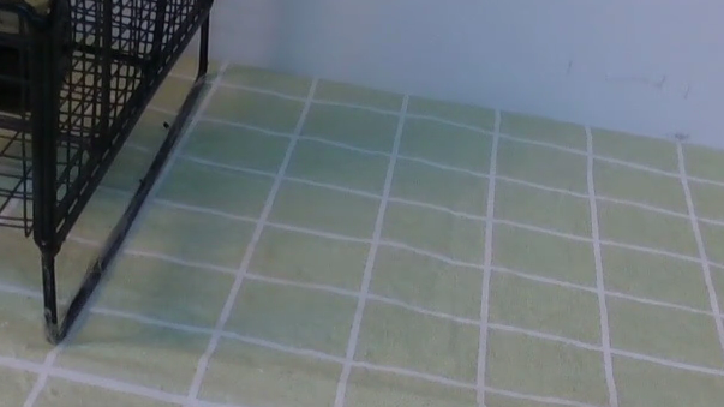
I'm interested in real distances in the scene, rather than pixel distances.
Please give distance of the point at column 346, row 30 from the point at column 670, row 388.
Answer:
about 271 millimetres
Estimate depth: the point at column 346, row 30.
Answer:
about 595 millimetres
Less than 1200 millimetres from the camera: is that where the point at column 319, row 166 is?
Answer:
yes
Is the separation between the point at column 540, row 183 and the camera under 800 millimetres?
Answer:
yes
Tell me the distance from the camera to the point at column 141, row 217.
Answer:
about 455 millimetres
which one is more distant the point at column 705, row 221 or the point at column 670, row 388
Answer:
the point at column 705, row 221
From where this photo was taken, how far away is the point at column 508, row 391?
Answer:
about 402 millimetres
